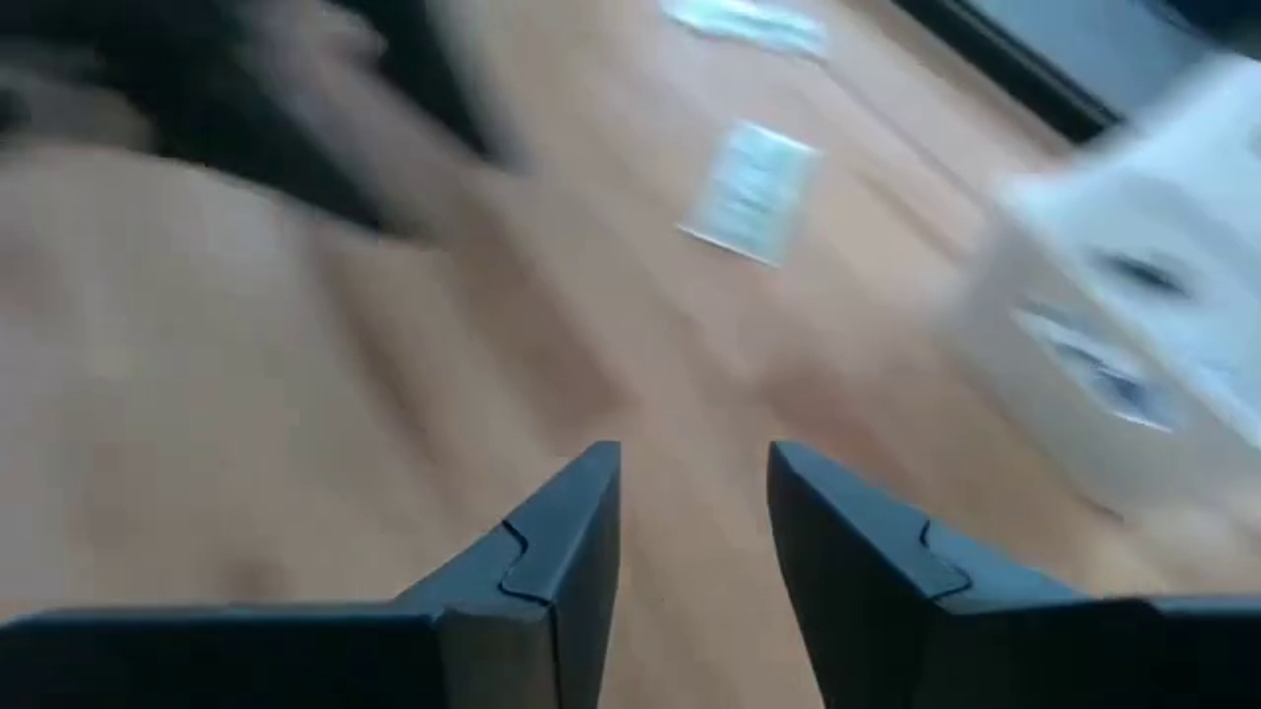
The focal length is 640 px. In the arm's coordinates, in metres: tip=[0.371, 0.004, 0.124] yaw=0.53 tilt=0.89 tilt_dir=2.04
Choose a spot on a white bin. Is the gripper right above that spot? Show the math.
White bin: pixel (1143, 335)
Where the gripper would land: (645, 598)
Error right in the image ≈ 0.160 m
Error up in the image ≈ 0.072 m
Image right, in the arm's axes = (cos(yaw), sin(yaw)) = (cos(0.53), sin(0.53)) = (0.863, 0.506)
Image up, in the arm's axes = (-sin(yaw), cos(yaw)) = (-0.506, 0.863)
Move = error right × image right + error up × image up = 0.160 × (0.863, 0.506) + 0.072 × (-0.506, 0.863) = (0.102, 0.143) m
Goal = tip + move = (0.371, 0.004) + (0.102, 0.143) = (0.473, 0.147) m
Distance to move = √(0.102² + 0.143²) = 0.176 m
Lined up (within 0.02 m)? 0.176 ≥ 0.02, so no
